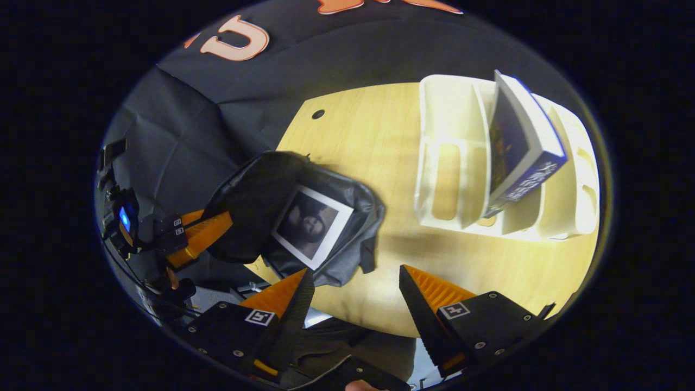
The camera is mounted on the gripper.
In camera coordinates, the white-bordered book located at (310, 225) has a depth of 38.0 cm.
In camera coordinates, the schoolbag located at (364, 217) has a depth of 32.3 cm.
In camera coordinates, the white bookshelf located at (450, 157) has a depth of 31.4 cm.
In camera coordinates, the point at (446, 259) has a depth of 26.4 cm.
In camera coordinates, the point at (278, 97) has a depth of 61.1 cm.
